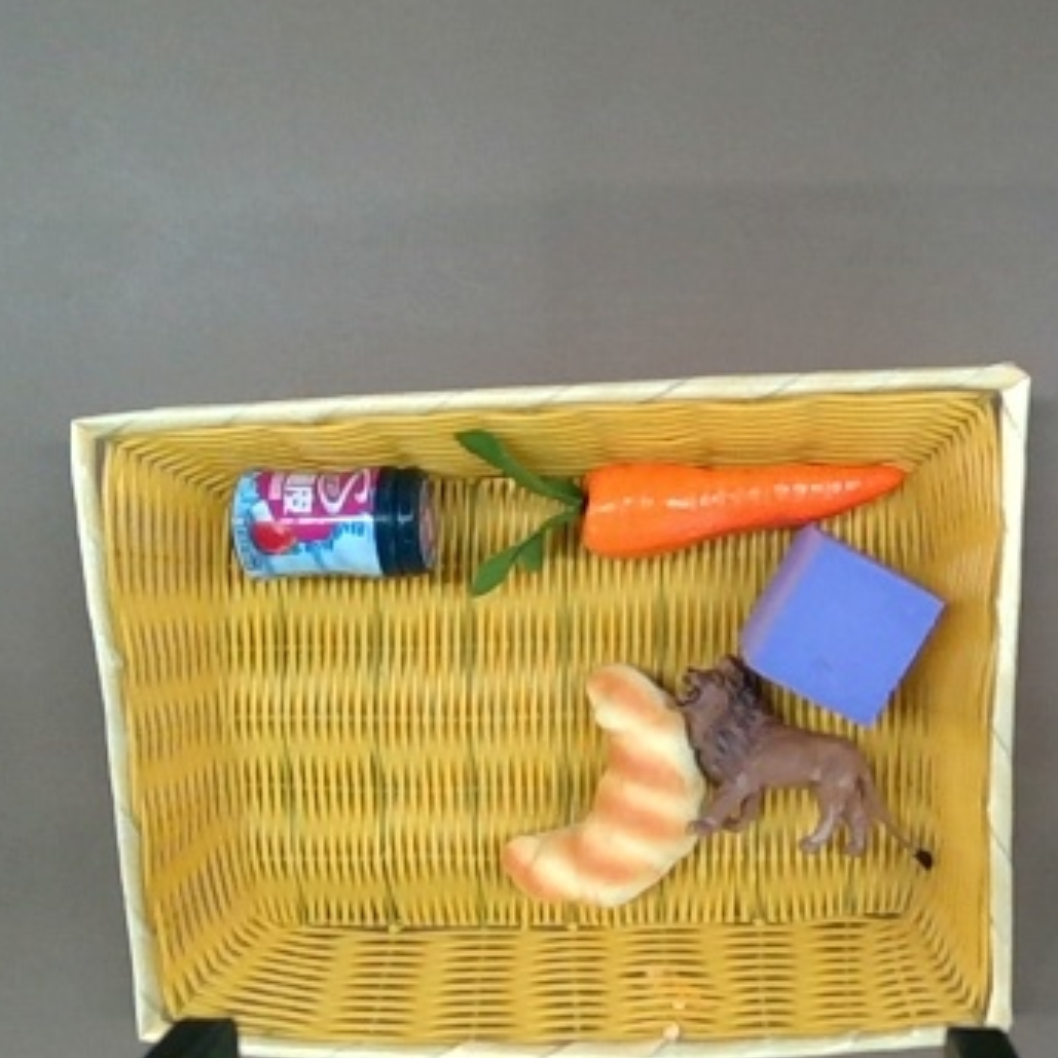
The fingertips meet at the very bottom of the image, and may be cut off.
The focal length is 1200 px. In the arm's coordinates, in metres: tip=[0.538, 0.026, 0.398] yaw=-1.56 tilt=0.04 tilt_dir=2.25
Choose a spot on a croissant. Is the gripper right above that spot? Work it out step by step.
Croissant: pixel (630, 837)
Spot straight below the gripper: (678, 627)
Error right in the image: about -0.022 m
Error up in the image: about -0.089 m
Image right, in the arm's axes = (cos(yaw), sin(yaw)) = (cos(-1.56), sin(-1.56)) = (0.011, -1.000)
Image up, in the arm's axes = (-sin(yaw), cos(yaw)) = (1.000, 0.011)
Move = error right * image right + error up * image up = -0.022 * (0.011, -1.000) + (-0.089) * (1.000, 0.011) = (-0.089, 0.021) m
Goal = tip + move = (0.538, 0.026) + (-0.089, 0.021) = (0.449, 0.047) m
Distance to move = sqrt((-0.089)^2 + 0.021^2) = 0.091 m
Lined up (within 0.02 m)? 0.091 >= 0.02, so no
